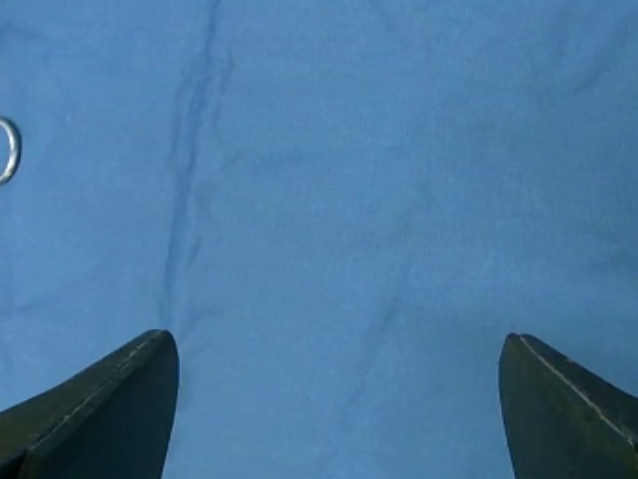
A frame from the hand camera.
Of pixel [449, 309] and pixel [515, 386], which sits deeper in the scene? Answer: pixel [449, 309]
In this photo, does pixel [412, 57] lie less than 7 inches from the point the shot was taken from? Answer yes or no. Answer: no
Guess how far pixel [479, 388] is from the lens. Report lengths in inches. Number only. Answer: 10.5
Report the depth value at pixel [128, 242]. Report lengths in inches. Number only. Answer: 12.7
